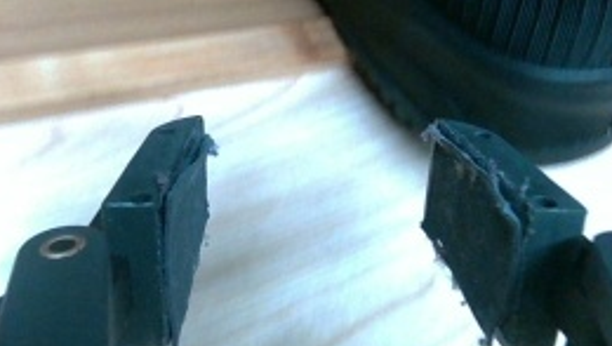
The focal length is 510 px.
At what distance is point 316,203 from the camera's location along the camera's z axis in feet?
0.573

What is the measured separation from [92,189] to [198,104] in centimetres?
5.0

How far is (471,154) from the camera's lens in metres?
0.092

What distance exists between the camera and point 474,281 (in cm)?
8.9

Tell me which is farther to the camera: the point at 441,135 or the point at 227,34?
the point at 227,34

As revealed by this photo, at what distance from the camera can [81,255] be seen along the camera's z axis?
0.216 ft

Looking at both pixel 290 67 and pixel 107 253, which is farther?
pixel 290 67

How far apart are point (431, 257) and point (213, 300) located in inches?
2.89

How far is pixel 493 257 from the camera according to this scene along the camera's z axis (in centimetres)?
8.3

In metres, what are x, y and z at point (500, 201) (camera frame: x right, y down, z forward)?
(0.030, 0.004, 0.081)

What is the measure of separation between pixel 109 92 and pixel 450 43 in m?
0.114

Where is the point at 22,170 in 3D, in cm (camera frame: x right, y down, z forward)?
(-8.9, -0.1, 15.4)

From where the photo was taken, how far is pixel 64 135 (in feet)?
0.540

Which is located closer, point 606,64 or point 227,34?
point 606,64

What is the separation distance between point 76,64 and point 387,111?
118 mm

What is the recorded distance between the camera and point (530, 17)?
150 mm

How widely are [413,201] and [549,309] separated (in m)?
0.106

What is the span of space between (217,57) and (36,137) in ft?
0.228

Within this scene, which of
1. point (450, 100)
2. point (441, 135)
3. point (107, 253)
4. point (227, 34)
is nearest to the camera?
point (107, 253)

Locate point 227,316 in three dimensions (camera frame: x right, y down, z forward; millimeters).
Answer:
(-23, 40, 147)

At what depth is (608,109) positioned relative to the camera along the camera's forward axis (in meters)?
0.164

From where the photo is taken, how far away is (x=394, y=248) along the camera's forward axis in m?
0.173

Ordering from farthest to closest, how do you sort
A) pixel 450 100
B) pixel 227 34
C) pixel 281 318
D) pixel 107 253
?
pixel 227 34 → pixel 450 100 → pixel 281 318 → pixel 107 253
